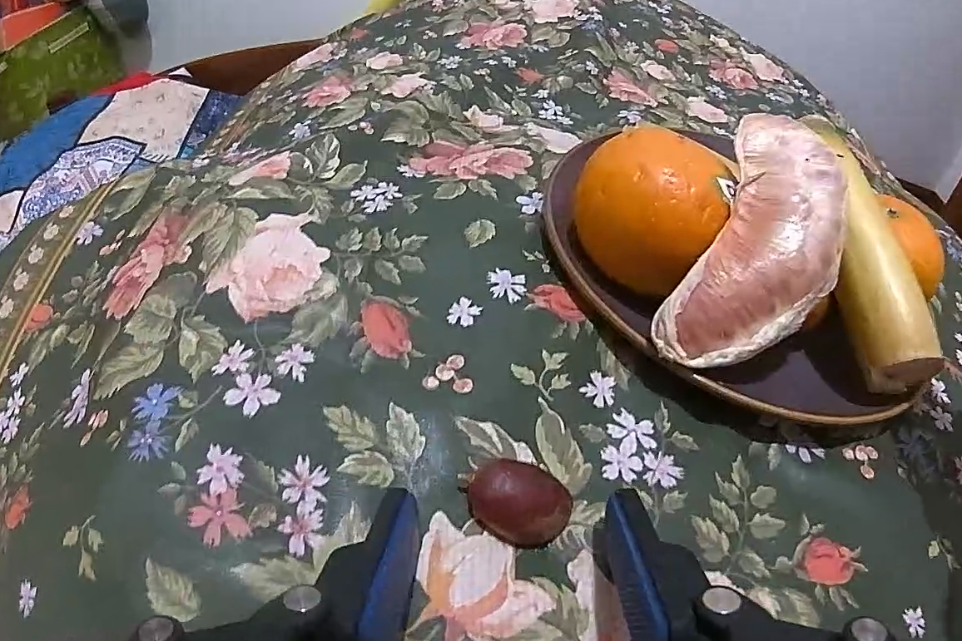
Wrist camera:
- In a horizontally flipped copy of this photo, is the peeled pomelo segment to the left or right of the smaller orange at pixel 916,245? Answer in JSON.
- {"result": "right"}
- Would a robot be mistaken if it reported that the pale banana appears left of the small dark-red fruit at pixel 521,503 in the camera image? Answer in JSON.
- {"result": "yes"}
- Which side of the small dark-red fruit at pixel 521,503, right or left in the camera view, faces away from the peeled pomelo segment? Answer in JSON.
- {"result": "left"}
- Suppose I mirror this picture across its horizontal axis. Would the pale banana then appear on the left or right? Answer in JSON.
- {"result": "right"}
